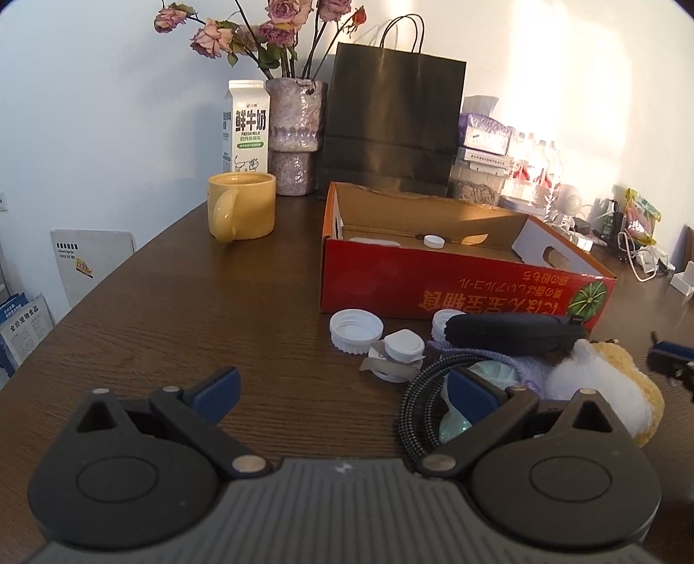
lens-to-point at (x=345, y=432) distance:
7.1 inches
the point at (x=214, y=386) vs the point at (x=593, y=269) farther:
the point at (x=593, y=269)
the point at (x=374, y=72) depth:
20.3 inches
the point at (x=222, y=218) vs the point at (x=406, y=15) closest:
the point at (x=222, y=218)
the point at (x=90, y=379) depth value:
7.0 inches
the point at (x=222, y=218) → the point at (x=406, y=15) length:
24.3 inches
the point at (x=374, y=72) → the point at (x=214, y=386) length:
24.2 inches
